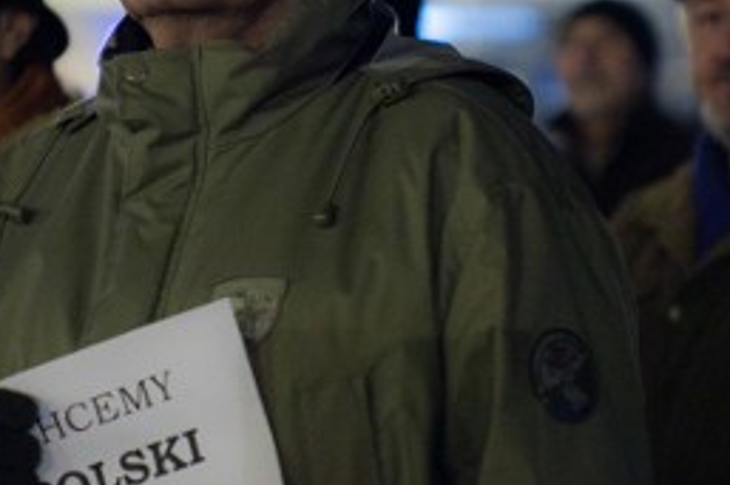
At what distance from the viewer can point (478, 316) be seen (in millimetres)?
2360

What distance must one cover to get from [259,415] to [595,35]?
529cm

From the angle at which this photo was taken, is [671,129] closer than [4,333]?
No

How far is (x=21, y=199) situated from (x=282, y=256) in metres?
0.40

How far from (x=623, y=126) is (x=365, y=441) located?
5.11 metres

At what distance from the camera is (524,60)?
144 feet

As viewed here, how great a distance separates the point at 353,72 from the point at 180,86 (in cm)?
18

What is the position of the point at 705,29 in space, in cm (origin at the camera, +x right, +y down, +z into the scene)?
(60, -37, 452)

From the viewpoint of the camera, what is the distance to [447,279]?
7.87ft

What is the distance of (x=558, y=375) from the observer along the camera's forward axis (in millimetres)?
2351

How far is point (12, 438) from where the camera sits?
95.6 inches

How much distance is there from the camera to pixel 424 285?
238cm

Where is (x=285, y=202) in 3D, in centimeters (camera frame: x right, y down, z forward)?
(-8, -4, 245)

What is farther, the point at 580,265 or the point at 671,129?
the point at 671,129

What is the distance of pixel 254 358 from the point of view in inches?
94.7

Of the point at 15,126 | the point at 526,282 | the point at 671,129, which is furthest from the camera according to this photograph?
the point at 671,129

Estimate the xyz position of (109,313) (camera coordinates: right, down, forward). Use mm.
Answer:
(-253, 70, 2502)

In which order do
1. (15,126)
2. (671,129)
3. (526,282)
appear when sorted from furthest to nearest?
(671,129) → (15,126) → (526,282)

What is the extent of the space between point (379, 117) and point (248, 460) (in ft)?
1.23

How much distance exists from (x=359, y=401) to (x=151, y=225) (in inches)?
11.8

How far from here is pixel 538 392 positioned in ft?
7.69

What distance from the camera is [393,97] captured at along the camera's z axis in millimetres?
2503

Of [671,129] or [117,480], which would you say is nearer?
[117,480]
